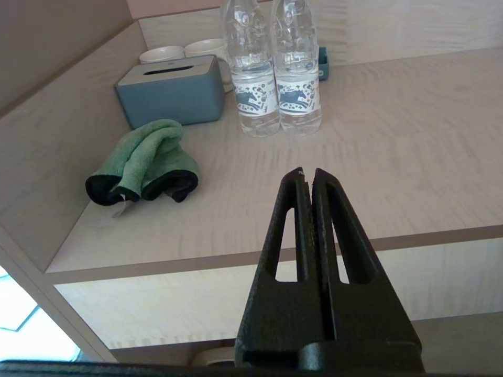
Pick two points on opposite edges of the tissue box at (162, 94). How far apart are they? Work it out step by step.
Real span ~ 17.1 cm
Opposite edges: (120, 100), (222, 86)
Span in pixels = sqrt((222 - 120)**2 + (100 - 86)**2) = 103 px
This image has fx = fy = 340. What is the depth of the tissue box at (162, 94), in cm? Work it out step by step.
Depth = focal length * real span / span in pixels = 340 * 17.1 / 103 = 56.4 cm
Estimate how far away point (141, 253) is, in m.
0.381
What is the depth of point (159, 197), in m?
0.458
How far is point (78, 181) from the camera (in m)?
0.444
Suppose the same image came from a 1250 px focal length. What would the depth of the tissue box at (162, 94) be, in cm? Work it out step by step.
Depth = focal length * real span / span in pixels = 1250 * 17.1 / 103 = 207.5 cm
